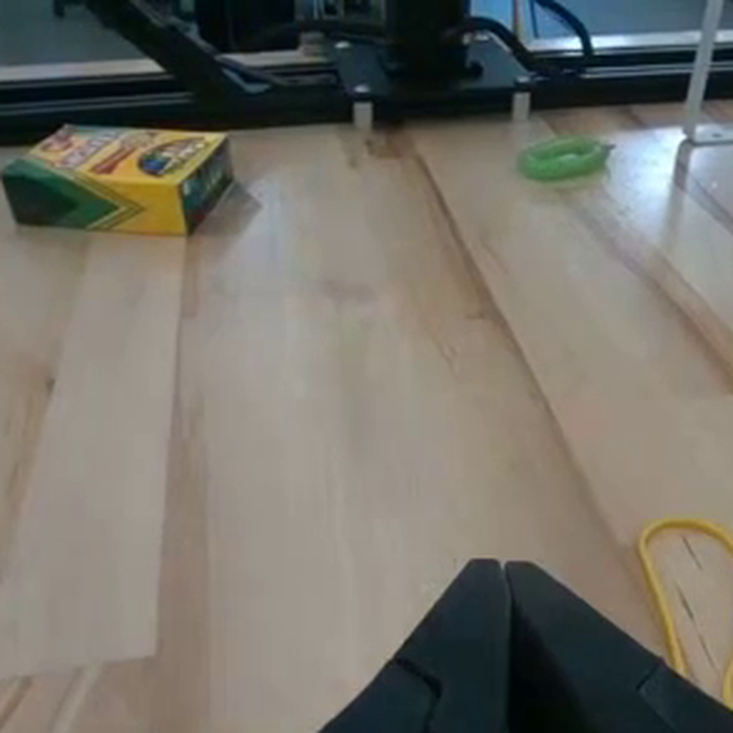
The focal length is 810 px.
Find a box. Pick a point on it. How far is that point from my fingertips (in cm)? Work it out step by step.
Where the fingertips would meet: at (515, 590), depth ≈ 10.9 cm
Box: at (108, 178), depth ≈ 40.0 cm
Ahead = object depth - fingertip depth = 40.0 - 10.9 = 29.1 cm
Right of the fingertips ≈ -17.4 cm
Down from the fingertips ≈ -15.6 cm
Distance = sqrt(ahead^2 + right^2 + down^2) = sqrt(29.1^2 + (-17.4)^2 + (-15.6)^2) = 37.3 cm
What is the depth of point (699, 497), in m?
0.266
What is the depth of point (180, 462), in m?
0.279
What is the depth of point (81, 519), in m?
0.257
